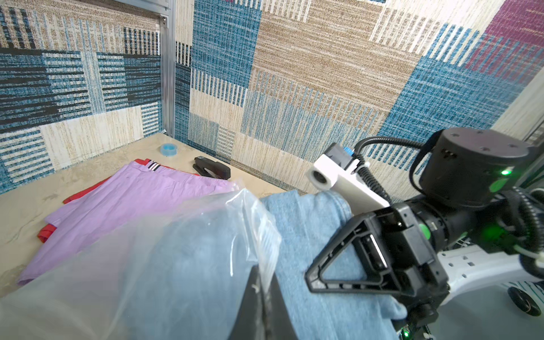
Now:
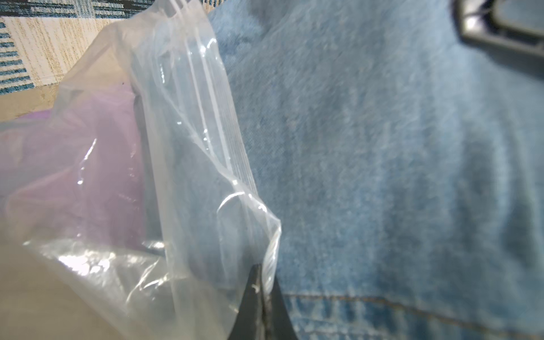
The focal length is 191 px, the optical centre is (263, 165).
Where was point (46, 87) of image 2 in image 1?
[64, 171]
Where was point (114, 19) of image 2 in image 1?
[120, 109]
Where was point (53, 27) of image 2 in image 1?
[74, 125]
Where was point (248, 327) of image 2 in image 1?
on the gripper
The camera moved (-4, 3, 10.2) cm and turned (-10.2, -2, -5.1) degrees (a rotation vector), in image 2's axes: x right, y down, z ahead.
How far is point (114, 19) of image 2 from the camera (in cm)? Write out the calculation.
Match in image 1: (120, 109)
Lens distortion: small, but non-square pixels can throw off triangulation
Depth ≈ 46.8 cm
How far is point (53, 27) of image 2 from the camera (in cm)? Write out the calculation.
Match in image 1: (74, 125)
Lens distortion: small, but non-square pixels can throw off triangulation
Depth ≈ 37.7 cm
